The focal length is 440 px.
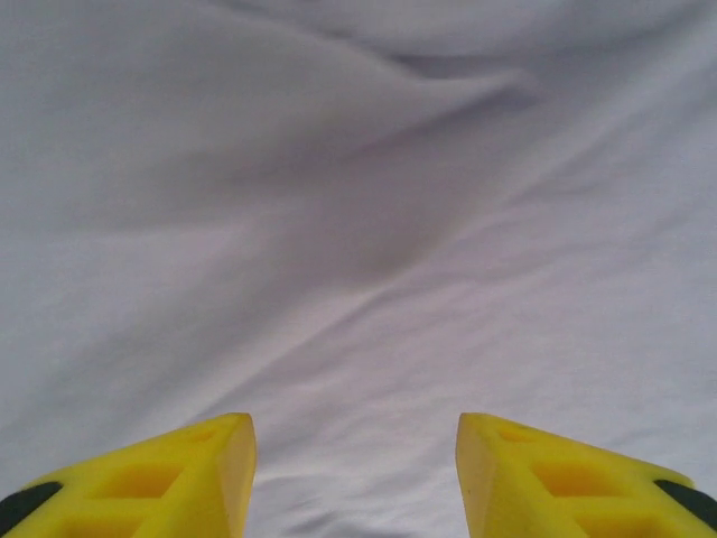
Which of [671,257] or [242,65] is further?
[671,257]

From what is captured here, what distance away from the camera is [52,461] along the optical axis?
0.16 meters

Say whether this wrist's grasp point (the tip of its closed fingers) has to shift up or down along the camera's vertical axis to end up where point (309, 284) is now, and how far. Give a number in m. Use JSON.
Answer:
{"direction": "up", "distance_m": 0.031}

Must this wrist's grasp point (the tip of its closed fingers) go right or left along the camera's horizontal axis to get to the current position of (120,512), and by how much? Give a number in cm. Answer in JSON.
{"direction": "left", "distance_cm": 3.1}

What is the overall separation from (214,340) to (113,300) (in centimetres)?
3.5

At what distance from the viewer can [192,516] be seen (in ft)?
0.20

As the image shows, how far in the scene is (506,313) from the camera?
156 millimetres

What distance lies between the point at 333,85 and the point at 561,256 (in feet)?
0.31

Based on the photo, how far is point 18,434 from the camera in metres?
0.15

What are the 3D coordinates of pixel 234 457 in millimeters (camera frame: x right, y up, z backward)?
(-21, -34, -79)

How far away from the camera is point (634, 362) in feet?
0.54

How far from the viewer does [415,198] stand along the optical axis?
14.3 centimetres

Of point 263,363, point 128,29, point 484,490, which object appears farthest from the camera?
point 263,363

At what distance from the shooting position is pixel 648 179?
147mm

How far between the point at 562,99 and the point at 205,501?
146mm

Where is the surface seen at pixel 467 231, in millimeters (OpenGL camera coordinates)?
(39, 13, -148)

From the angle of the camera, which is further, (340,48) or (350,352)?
(350,352)

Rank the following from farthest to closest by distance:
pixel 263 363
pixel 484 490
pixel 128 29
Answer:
pixel 263 363 > pixel 128 29 > pixel 484 490

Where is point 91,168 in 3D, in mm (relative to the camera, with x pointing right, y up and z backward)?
(-80, 31, -134)

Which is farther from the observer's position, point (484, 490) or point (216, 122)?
point (216, 122)

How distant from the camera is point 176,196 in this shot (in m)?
0.14

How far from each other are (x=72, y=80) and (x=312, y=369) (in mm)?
117

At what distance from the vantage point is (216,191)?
0.453 ft

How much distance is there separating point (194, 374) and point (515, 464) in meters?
0.12

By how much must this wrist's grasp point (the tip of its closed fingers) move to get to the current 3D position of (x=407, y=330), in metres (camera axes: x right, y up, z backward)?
(0.019, 0.014, -0.062)

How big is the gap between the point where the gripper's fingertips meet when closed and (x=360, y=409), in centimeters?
7.0

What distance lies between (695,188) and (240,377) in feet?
0.56
